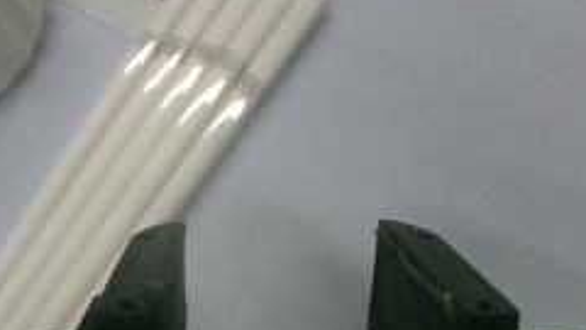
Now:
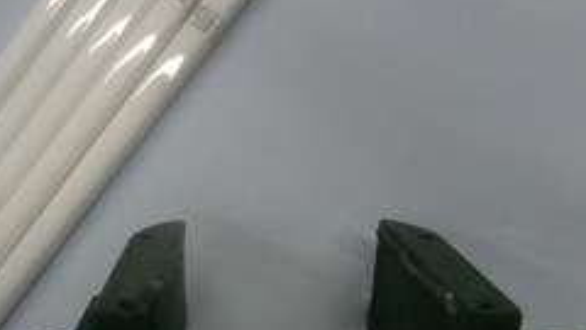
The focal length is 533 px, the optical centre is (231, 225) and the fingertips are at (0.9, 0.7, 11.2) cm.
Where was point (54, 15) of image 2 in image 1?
[125, 89]
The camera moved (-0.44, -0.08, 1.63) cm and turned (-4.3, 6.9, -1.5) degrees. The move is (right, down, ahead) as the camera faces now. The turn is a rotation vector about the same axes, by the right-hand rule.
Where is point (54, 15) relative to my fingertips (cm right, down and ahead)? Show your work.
Same point in image 1: (125, 89)
Lens distortion: small
With the camera's turn undone = (125, 89) rotated by (4.3, -6.9, 1.5) degrees = (57, 36)
Disparity in y = 36 - 15 = 21 px
Pixels from centre = 36 - 225 = -189 px
Depth = (focal length * move down - pixels from centre * move ahead) / disparity = (533 * (-0.08) - (-189) * 1.63) / 21 = (-42.64 - (-308.07)) / 21 = 265.43 / 21 = 12.6 cm
Right of the camera = (x - centre x) * depth / focal length = (54 - 231) * 12.6 / 533 = -4.2 cm
Down from the camera = (y - centre y) * depth / focal length = (15 - 225) * 12.6 / 533 = -5.0 cm
Offset = (right, down, depth) - fingertips = (-4.2, -5.0, 12.6) - (0.9, 0.7, 11.2) = (-5.1, -5.7, 1.4) cm
Between the fingers? no
